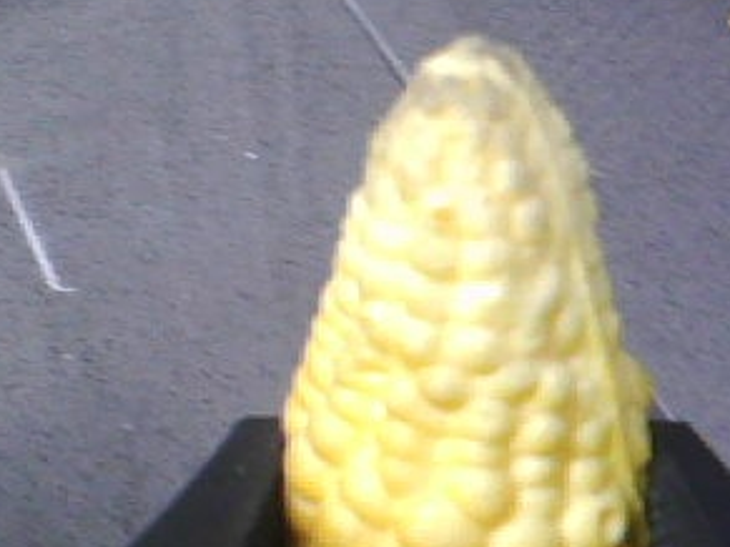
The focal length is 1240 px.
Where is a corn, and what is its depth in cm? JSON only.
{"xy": [465, 410], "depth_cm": 10.0}
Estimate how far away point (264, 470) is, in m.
0.108
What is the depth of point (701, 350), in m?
0.634
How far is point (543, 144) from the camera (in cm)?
10.3
